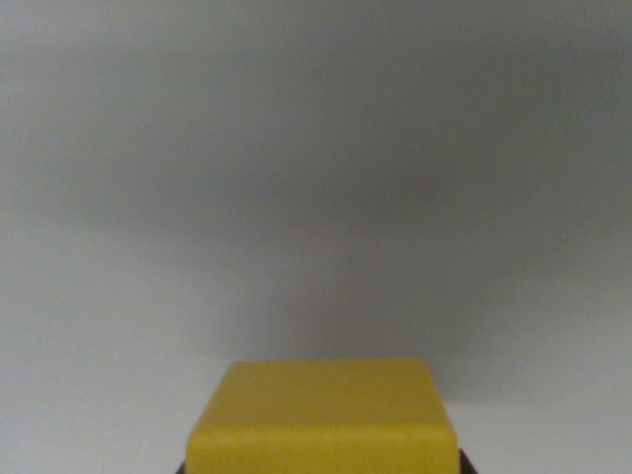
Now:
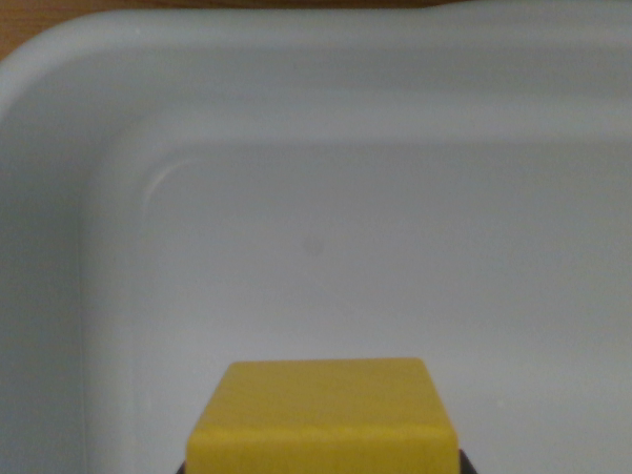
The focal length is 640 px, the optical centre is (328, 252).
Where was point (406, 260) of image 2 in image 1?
[518, 328]
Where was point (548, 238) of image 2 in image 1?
out of view
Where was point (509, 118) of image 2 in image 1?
out of view
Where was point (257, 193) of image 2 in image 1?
[160, 168]
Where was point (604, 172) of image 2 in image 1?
out of view
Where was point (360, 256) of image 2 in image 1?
[407, 320]
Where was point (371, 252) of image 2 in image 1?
[435, 310]
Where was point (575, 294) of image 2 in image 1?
out of view
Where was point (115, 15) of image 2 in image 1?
out of view
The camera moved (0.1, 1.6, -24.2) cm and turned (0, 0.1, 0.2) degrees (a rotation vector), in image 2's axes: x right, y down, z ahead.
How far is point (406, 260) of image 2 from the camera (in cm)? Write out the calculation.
In image 1: (518, 328)
Lens distortion: small
With the camera's turn undone = (518, 328) rotated by (0, -0.1, -0.2) degrees = (517, 327)
Disparity in x = 517 - 406 = 111 px
Pixels from centre = 517 - 328 = 189 px
Depth = (focal length × move right - pixels from centre × move ahead) / disparity = (640 × 0.1 - 189 × (-24.2)) / 111 = (64 - (-4573.8)) / 111 = 4637.8 / 111 = 41.8 cm
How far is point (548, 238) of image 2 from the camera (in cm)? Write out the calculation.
In image 1: out of view, so can't triangulate
Estimated depth ≈ 41.7 cm
